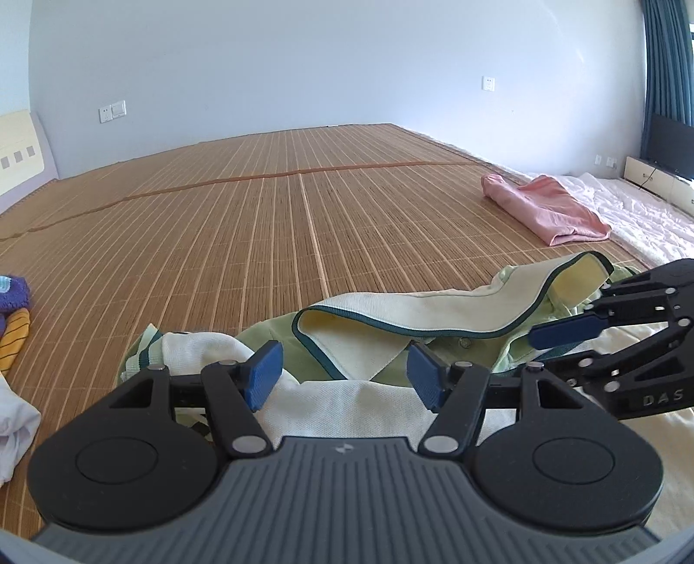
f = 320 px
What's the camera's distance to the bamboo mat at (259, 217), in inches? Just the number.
20

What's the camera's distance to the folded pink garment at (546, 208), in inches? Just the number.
18

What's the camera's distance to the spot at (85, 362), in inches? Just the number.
9

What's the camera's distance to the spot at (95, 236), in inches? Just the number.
19

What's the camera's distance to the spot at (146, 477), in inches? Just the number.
2

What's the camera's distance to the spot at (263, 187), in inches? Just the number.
25

